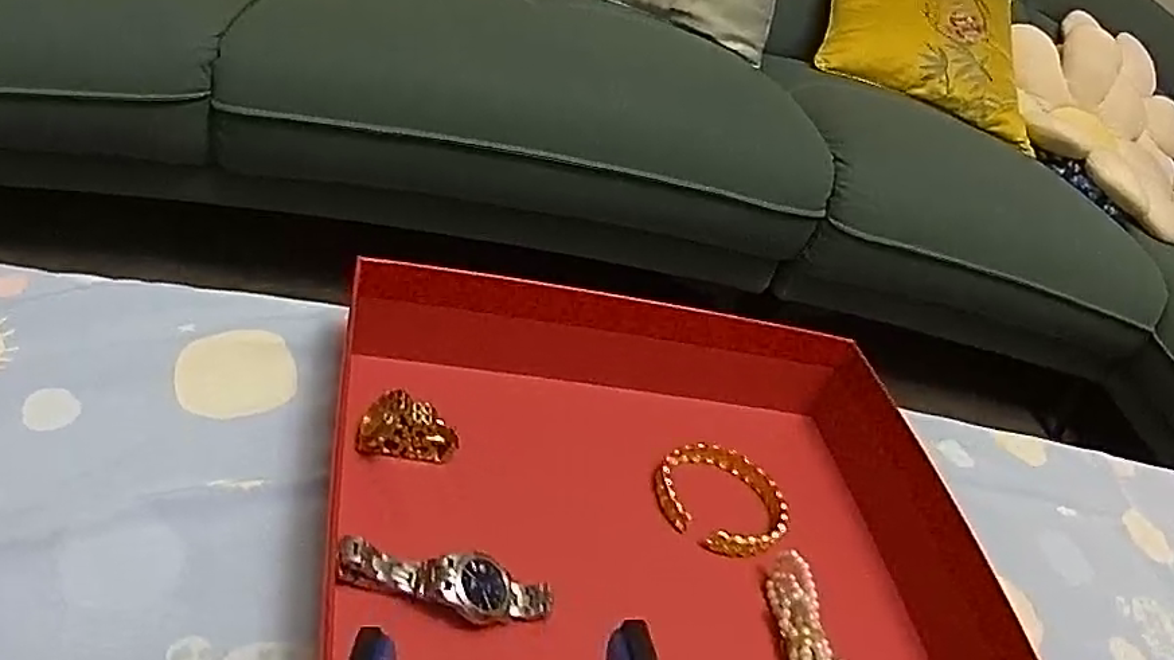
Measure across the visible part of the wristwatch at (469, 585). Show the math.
True span ~ 7.3 cm
Edge pixels: (339, 544), (549, 611)
Apparent span = sqrt((549 - 339)**2 + (611 - 544)**2) = 220 px
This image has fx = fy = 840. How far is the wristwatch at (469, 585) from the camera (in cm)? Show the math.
Distance = focal length * true span / apparent span = 840 * 7.3 / 220 = 27.9 cm
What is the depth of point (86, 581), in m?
0.243
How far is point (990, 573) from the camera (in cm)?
27.4
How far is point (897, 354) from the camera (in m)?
1.328
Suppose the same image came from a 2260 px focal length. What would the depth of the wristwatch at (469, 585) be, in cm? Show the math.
Distance = focal length * true span / apparent span = 2260 * 7.3 / 220 = 75.0 cm
